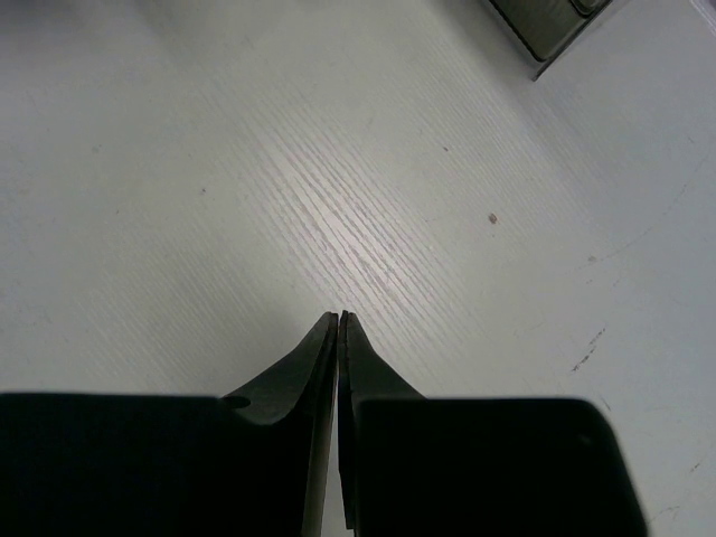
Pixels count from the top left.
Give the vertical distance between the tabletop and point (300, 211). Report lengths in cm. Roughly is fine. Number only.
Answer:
0
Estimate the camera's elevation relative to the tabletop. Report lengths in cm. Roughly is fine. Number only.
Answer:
28
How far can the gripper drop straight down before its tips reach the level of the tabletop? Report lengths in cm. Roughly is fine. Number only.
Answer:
13
